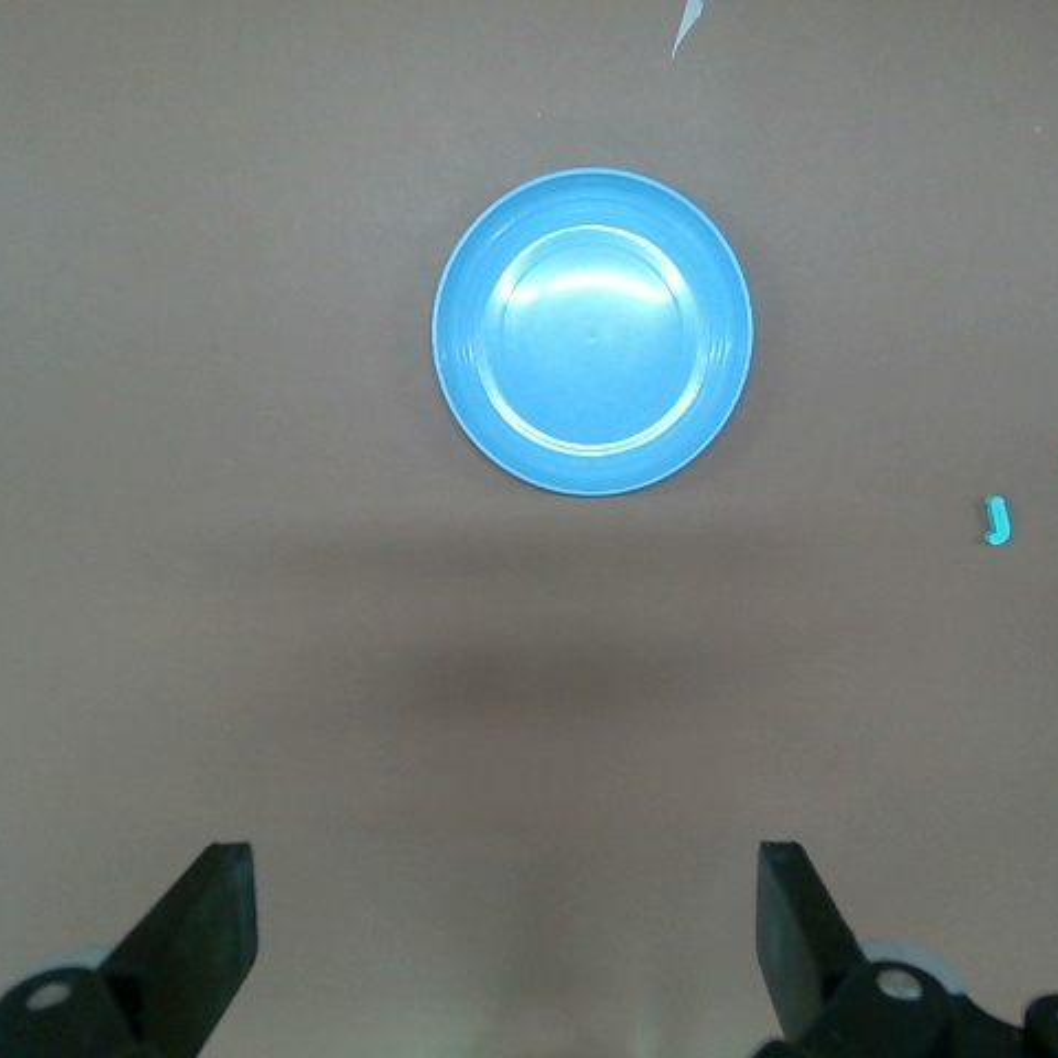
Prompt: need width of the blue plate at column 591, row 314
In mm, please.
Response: 199

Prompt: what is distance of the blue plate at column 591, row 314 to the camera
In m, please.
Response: 0.542

